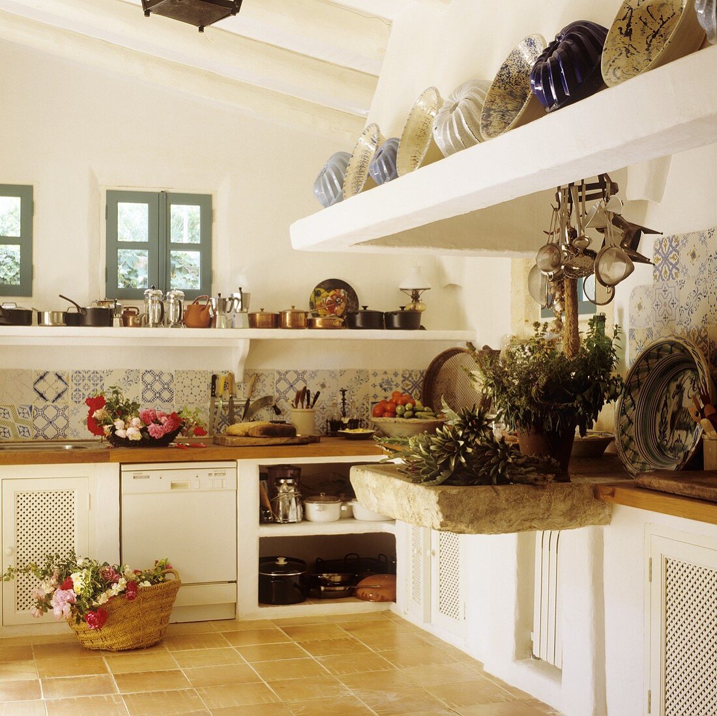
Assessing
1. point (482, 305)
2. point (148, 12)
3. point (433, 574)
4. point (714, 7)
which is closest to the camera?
point (714, 7)

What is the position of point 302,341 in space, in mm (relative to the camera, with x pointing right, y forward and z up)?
(-391, 6633, 114)

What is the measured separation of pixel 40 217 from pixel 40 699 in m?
3.18

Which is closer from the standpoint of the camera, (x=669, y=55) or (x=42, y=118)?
(x=669, y=55)

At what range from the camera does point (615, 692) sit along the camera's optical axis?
375 centimetres

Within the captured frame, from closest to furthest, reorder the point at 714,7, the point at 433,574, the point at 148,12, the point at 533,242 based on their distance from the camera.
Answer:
1. the point at 714,7
2. the point at 148,12
3. the point at 533,242
4. the point at 433,574

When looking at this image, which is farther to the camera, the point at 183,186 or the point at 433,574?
the point at 183,186

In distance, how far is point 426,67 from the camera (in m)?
3.92

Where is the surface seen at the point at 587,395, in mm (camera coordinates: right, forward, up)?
(888, 3662, -147)

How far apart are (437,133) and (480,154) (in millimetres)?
424

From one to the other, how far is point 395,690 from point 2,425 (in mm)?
3179

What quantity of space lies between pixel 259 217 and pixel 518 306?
6.35ft

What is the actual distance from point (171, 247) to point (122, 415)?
1.32 metres

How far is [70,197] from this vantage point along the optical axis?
6.22 metres

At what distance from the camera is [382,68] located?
172 inches

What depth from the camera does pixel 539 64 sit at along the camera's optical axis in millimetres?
2799

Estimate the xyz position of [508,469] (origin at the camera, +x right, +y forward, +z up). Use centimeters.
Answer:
(54, 342, -40)

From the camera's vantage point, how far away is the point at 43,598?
16.7 feet

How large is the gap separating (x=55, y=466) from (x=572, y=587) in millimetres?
3006

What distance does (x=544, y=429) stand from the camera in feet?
12.0

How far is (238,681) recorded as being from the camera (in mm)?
4547

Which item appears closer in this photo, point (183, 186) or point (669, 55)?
point (669, 55)

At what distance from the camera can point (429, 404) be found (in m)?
6.67
